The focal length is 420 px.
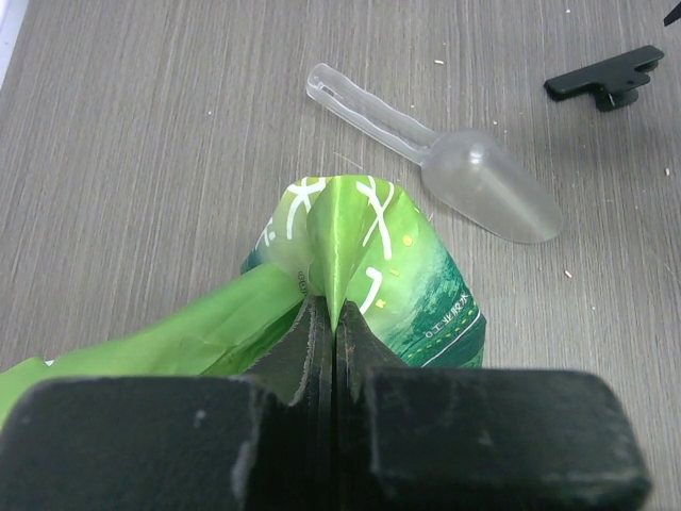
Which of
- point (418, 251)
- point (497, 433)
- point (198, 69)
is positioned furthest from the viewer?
point (198, 69)

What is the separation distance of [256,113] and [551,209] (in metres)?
0.255

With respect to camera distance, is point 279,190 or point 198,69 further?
point 198,69

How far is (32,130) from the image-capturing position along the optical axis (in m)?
0.358

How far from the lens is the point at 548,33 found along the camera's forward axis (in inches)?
14.62

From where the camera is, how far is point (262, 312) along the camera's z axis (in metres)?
0.149

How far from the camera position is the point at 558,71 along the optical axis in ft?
1.185

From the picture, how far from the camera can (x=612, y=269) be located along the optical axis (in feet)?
1.037

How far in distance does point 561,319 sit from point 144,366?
28.8cm

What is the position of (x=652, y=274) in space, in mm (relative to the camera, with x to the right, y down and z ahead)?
(237, 13, 314)

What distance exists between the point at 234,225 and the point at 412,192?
14.4 centimetres

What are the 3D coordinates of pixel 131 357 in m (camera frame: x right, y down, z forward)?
(-0.064, 0.030, 0.127)

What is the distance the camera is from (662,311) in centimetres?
30.7

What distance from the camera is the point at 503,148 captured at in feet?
1.125

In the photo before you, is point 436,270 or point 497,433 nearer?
point 497,433

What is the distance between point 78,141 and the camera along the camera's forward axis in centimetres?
35.4

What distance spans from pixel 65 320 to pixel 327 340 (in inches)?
11.72

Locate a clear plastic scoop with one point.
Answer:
(468, 176)
